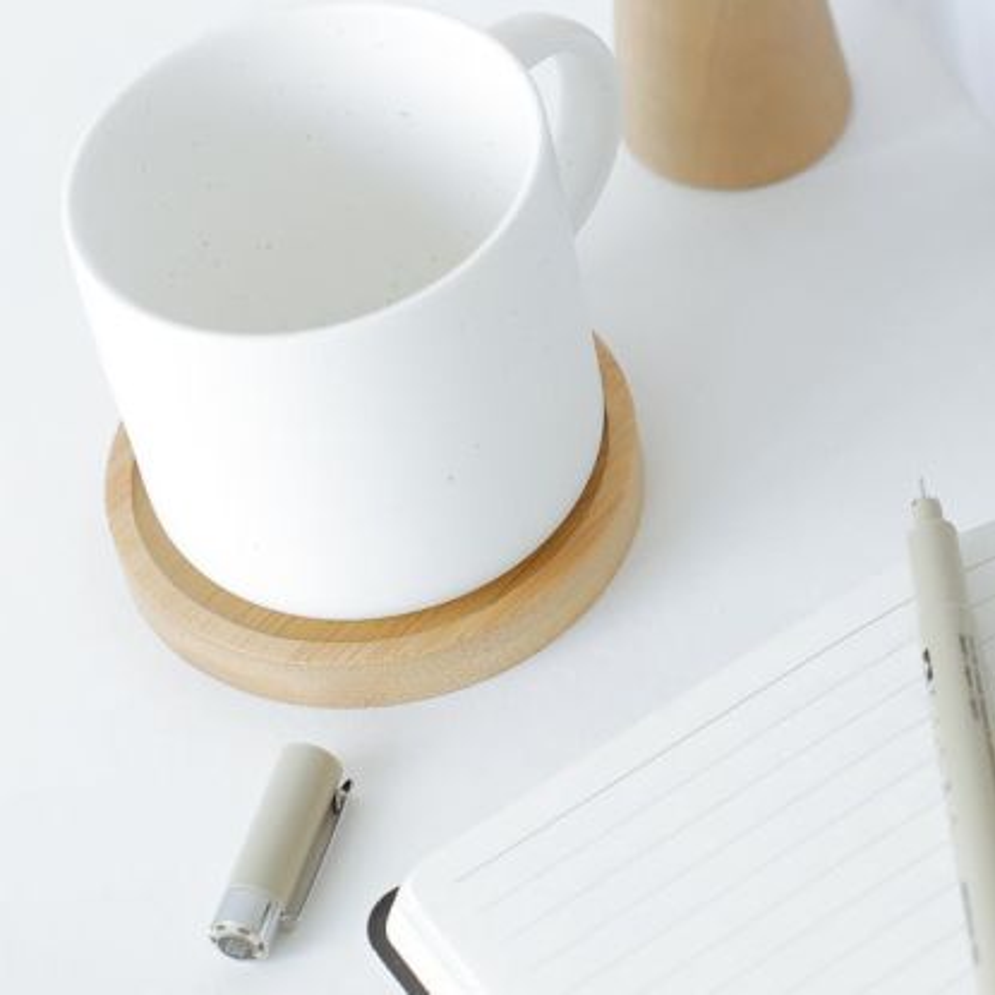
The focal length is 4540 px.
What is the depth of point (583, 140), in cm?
81.9
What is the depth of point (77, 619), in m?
0.826
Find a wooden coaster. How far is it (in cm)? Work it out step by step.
Pixel: (389, 641)
Endpoints: (154, 626), (624, 555)
Size in pixels = √((624 − 154)² + (626 − 555)²) = 475 px
Real size ≈ 8.4 cm
Distance = focal length × real size / size in pixels = 4540 × 8.4 / 475 = 80.3 cm
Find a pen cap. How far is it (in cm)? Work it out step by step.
Pixel: (276, 849)
Endpoints: (233, 955), (320, 749)
Size in pixels = √((320 − 233)² + (955 − 749)²) = 224 px
Real size ≈ 3.8 cm
Distance = focal length × real size / size in pixels = 4540 × 3.8 / 224 = 77.0 cm
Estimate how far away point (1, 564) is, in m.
0.837
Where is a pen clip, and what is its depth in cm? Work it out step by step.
Pixel: (315, 857)
Endpoints: (284, 929), (346, 780)
Size in pixels = √((346 − 284)² + (929 − 780)²) = 161 px
Real size ≈ 2.8 cm
Distance = focal length × real size / size in pixels = 4540 × 2.8 / 161 = 79.0 cm
